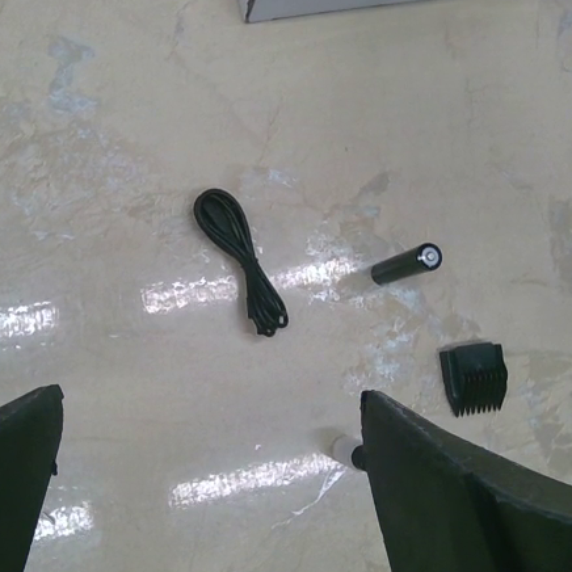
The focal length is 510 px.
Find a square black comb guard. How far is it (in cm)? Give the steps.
Location: (475, 374)
Endpoints: (470, 344), (481, 411)
Span in pixels = sqrt((481 - 470)^2 + (411 - 344)^2) = 68 px
Real span ≈ 5.3 cm
Distance = focal length * real span / span in pixels = 510 * 5.3 / 68 = 39.8 cm
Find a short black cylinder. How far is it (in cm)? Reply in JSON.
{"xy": [423, 259], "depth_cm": 32.5}
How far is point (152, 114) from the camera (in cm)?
36.5
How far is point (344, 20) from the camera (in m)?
0.40
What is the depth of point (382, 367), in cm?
38.3
